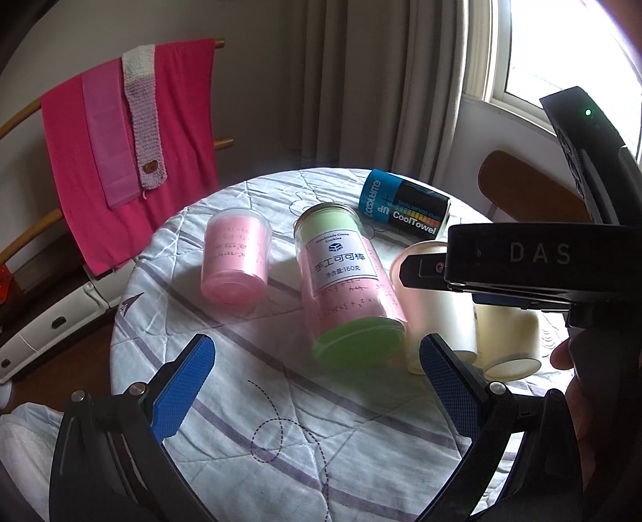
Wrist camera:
The point at (163, 295) is at a depth of 20.5cm.
Of the two, the point at (297, 156) and the point at (358, 92), the one nearest the camera is the point at (358, 92).
The point at (198, 413) appears at a camera distance of 13.3cm.
The distance between the lens and the point at (299, 126) is 113.7cm.
Depth comparison of the point at (379, 267) and the point at (216, 83): the farther is the point at (216, 83).
A string stretched from the point at (358, 92) to the point at (379, 267) would measure 94.8cm.
